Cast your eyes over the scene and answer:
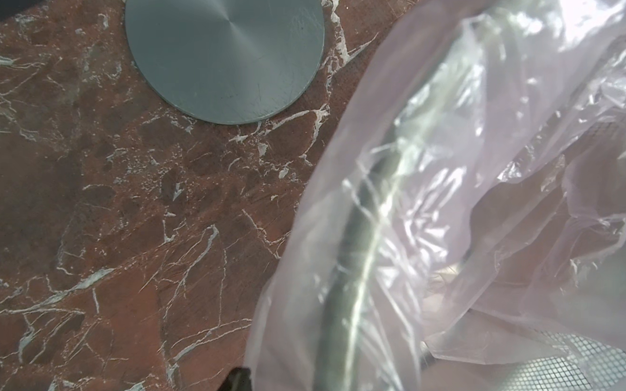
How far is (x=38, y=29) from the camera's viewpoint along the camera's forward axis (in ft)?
1.02

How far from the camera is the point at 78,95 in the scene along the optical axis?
310 mm

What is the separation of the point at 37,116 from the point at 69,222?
3.92 inches

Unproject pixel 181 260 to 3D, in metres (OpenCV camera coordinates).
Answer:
(-0.127, 0.059, 0.309)

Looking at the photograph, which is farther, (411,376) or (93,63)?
(93,63)

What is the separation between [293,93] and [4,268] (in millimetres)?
307

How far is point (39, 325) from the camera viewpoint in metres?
0.28

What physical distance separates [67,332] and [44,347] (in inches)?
0.82

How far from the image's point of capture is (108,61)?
1.043 feet

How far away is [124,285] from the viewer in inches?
11.78

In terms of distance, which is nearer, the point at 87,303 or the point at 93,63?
the point at 87,303

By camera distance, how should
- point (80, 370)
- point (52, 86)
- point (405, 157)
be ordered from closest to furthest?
point (405, 157) → point (80, 370) → point (52, 86)

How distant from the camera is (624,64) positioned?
0.11 meters

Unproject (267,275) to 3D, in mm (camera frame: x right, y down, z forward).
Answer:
(-45, 76, 319)

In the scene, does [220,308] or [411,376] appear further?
[220,308]

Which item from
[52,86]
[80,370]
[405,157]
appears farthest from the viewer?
[52,86]

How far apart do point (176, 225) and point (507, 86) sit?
301 mm

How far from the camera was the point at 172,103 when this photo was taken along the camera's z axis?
1.023 feet

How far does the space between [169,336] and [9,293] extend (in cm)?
14.3

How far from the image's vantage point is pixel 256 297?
0.32 m

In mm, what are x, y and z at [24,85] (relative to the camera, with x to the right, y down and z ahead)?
(-273, -98, 304)

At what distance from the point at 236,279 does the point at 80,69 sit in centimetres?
24.6

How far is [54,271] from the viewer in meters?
0.29
